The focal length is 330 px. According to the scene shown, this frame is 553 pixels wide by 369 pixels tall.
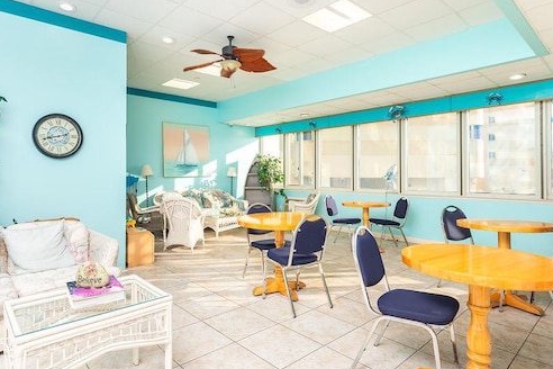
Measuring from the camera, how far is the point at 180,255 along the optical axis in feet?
17.0

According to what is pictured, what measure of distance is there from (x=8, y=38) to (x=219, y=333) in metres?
3.84

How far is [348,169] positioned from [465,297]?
14.1 ft

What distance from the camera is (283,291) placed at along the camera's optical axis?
145 inches

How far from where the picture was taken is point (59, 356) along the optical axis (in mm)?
1532

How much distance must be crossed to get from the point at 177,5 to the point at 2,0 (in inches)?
75.4

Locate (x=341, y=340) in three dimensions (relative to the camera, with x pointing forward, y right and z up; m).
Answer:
(2.72, 0.49, -1.22)

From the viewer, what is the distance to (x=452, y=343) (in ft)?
8.32

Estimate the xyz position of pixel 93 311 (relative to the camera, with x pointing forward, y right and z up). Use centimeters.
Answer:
(190, -109, -75)

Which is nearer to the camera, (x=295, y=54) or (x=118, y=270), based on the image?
(x=118, y=270)

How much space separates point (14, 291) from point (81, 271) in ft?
2.93

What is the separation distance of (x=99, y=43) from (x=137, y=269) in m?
3.05

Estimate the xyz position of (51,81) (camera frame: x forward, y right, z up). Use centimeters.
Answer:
(360, -269, 123)

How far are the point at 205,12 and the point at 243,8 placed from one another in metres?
0.47

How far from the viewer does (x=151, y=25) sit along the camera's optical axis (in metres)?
3.94

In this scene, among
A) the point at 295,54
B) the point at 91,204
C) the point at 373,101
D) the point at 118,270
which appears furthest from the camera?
the point at 373,101

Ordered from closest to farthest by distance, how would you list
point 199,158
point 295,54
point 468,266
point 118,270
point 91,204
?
point 468,266
point 118,270
point 91,204
point 295,54
point 199,158

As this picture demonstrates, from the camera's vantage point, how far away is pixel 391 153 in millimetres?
7104

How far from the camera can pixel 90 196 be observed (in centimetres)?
398

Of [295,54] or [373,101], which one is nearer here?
[295,54]

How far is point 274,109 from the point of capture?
6889mm

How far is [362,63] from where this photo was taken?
5382 millimetres

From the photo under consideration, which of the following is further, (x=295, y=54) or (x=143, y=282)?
(x=295, y=54)
